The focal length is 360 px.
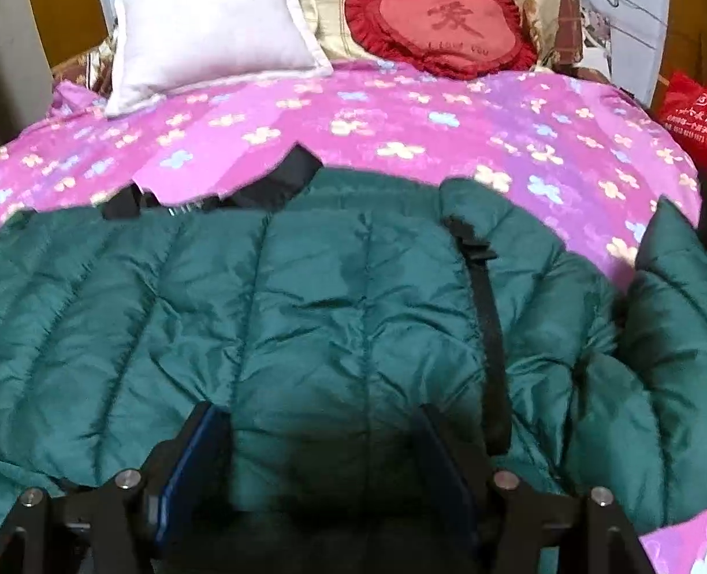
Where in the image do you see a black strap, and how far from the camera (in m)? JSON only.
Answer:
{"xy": [488, 315], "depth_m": 0.134}

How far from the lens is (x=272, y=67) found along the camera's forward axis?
53.9cm

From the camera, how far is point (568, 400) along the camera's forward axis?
11.5cm

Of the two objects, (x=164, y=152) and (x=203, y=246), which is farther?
(x=164, y=152)

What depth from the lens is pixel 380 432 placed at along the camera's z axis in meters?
0.112

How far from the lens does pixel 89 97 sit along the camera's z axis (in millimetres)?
545

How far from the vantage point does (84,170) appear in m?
0.339

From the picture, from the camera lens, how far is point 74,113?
0.533 meters

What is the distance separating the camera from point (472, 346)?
12.9 centimetres

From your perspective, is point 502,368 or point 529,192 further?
point 529,192

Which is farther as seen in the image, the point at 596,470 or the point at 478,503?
the point at 596,470

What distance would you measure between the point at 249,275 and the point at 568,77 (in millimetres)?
890

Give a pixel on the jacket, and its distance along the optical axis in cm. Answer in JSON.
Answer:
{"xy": [213, 315], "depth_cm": 13.6}

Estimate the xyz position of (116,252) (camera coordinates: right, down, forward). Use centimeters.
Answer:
(-11.8, -2.0, 14.9)

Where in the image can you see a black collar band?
[271, 188]

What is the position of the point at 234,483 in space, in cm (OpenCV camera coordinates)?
(-3.9, 6.6, 10.1)

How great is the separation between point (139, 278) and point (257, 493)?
0.107m

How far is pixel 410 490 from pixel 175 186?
0.305m

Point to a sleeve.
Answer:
(676, 361)

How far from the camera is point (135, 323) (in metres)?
0.126
